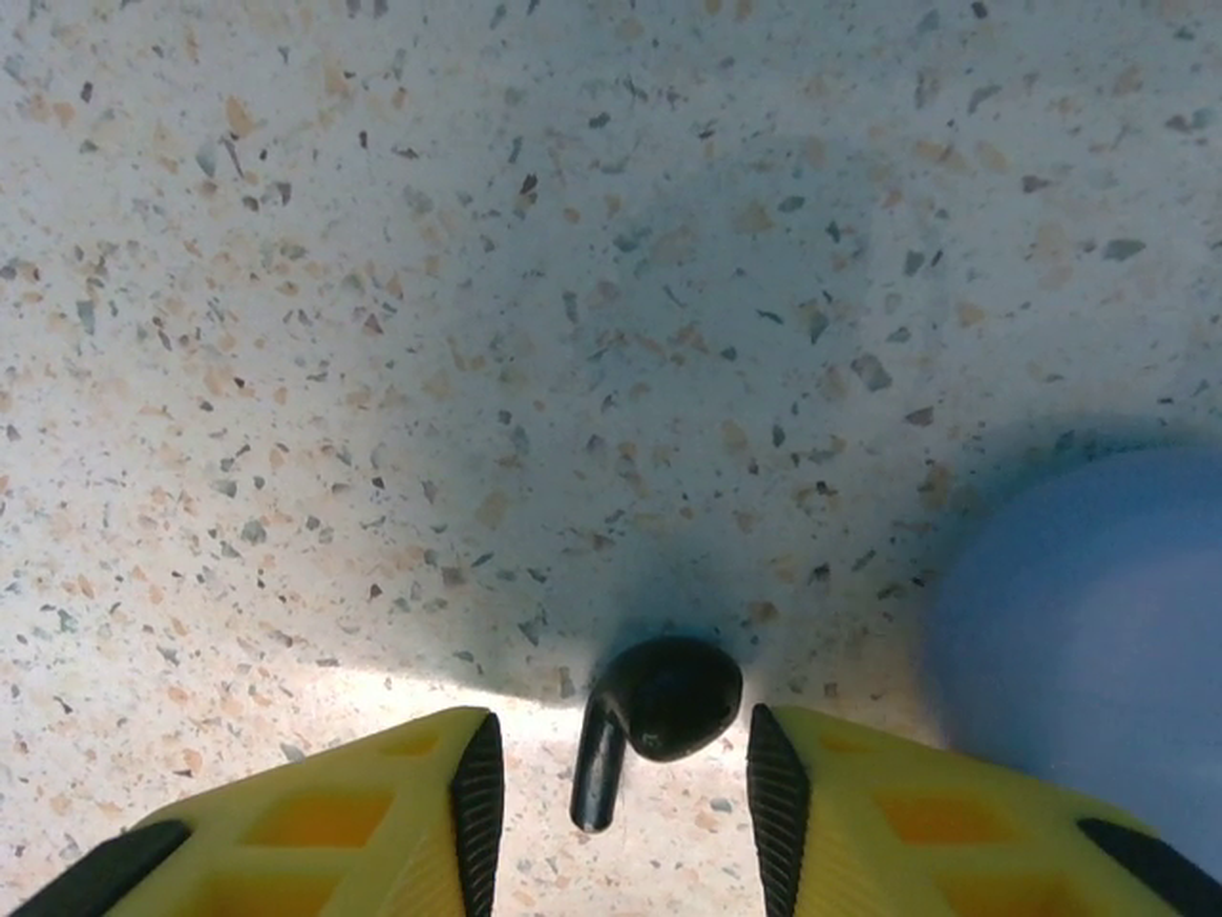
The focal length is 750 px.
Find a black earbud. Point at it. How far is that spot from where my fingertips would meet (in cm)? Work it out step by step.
Where the fingertips would meet: pixel (624, 744), depth ≈ 9.3 cm
Black earbud: pixel (669, 698), depth ≈ 9.0 cm
Ahead = object depth - fingertip depth = 9.0 - 9.3 = -0.3 cm
Right of the fingertips ≈ 0.5 cm
Down from the fingertips ≈ -0.7 cm
Distance = √(ahead² + right² + down²) = √((-0.3)² + 0.5² + (-0.7)²) = 0.9 cm
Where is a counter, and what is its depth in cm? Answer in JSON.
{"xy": [478, 287], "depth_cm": 9.0}
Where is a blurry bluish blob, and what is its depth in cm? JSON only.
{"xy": [1089, 650], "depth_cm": 7.6}
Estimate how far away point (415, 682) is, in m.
0.105
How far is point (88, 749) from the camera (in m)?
0.118
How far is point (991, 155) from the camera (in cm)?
7.8
